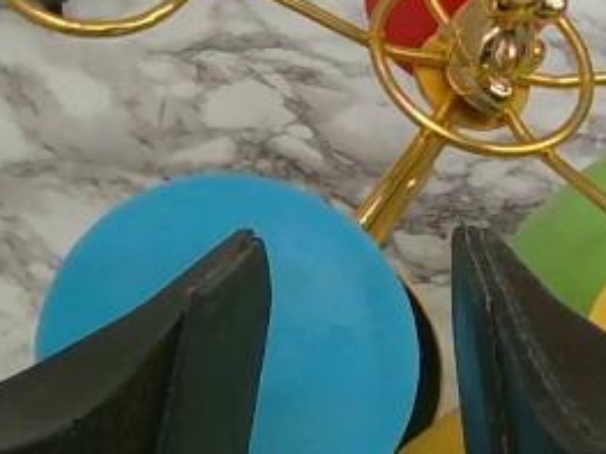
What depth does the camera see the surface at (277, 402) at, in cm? 17.7 cm.
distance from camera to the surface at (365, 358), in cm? 18.4 cm.
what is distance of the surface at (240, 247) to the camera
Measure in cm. 13.4 cm.
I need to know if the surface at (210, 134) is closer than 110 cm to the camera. Yes.
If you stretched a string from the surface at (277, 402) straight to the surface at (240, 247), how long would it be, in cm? 5.2 cm.
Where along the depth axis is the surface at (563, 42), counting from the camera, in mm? 660 mm.
